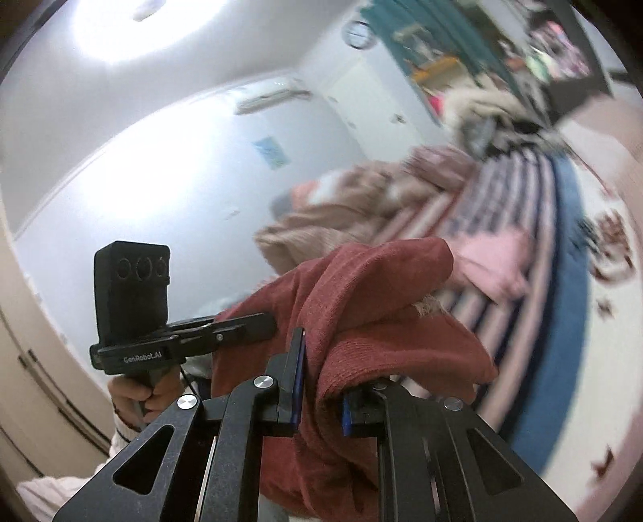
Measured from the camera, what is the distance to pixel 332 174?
1.27 m

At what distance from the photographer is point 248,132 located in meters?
2.45

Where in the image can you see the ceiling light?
(133, 24)

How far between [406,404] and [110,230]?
8.510 feet

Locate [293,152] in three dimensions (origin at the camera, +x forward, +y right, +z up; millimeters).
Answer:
(2763, -279, 1463)

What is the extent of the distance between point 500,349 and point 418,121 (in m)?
3.09

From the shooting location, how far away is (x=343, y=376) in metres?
0.08

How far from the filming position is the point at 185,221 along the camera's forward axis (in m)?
2.10

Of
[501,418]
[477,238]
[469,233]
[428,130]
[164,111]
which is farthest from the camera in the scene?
[428,130]

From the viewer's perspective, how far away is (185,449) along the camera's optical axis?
0.04 metres

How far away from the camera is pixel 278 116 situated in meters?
2.67

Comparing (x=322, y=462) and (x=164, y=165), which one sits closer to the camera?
(x=322, y=462)

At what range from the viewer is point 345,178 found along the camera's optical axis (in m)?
1.15

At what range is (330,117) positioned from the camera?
309.4cm

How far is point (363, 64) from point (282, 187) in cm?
200.0

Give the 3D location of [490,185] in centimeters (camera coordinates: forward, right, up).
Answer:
(72.9, 66.4, 33.0)

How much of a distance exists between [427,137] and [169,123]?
3017 mm

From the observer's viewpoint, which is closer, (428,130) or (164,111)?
(164,111)
